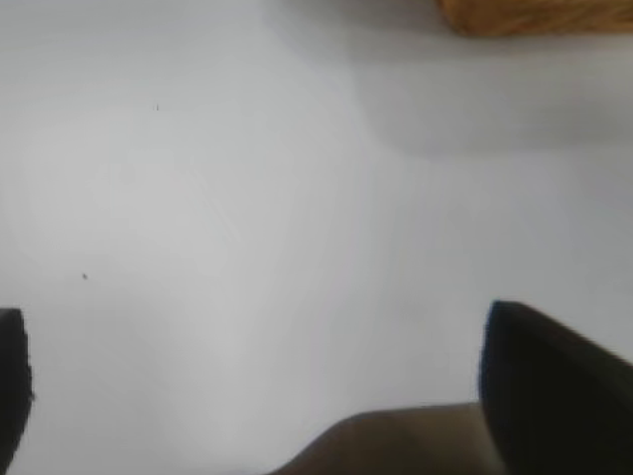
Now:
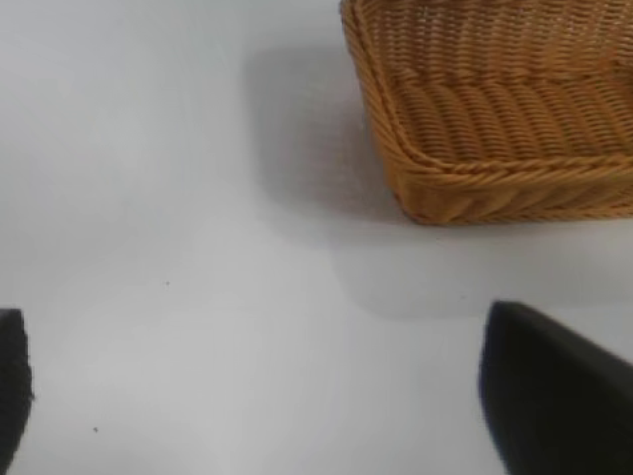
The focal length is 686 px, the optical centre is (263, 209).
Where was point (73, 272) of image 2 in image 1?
[49, 87]
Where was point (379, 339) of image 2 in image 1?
[403, 176]
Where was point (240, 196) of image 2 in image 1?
out of view
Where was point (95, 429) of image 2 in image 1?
[85, 272]
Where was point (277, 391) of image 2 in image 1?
[286, 234]
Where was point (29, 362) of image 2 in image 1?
on the gripper
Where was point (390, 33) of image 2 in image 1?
out of view
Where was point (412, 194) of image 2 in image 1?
[462, 5]
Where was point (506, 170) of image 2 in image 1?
out of view
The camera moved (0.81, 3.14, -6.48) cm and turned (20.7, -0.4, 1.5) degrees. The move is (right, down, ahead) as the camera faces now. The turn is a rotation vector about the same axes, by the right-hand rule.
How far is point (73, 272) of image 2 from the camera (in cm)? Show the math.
In image 1: (49, 87)
Lens distortion: small
Without the rotation = (49, 87) rotated by (-20.7, 0.4, -1.5) degrees = (54, 343)
Parallax in y = 343 - 272 = 71 px
Pixels from centre = 343 - 209 = 134 px
Depth = (focal length · move down - pixels from centre · move ahead) / parallax = (686 · 3.14 - 134 · (-6.48)) / 71 = (2154.04 - (-868.32)) / 71 = 3022.36 / 71 = 42.6 cm
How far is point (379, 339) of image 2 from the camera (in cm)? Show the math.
In image 1: (403, 176)
Lens distortion: small
Without the rotation = (403, 176) rotated by (-20.7, 0.4, -1.5) degrees = (417, 427)
Parallax in y = 427 - 339 = 88 px
Pixels from centre = 427 - 209 = 218 px
Depth = (focal length · move down - pixels from centre · move ahead) / parallax = (686 · 3.14 - 218 · (-6.48)) / 88 = (2154.04 - (-1412.64)) / 88 = 3566.68 / 88 = 40.5 cm
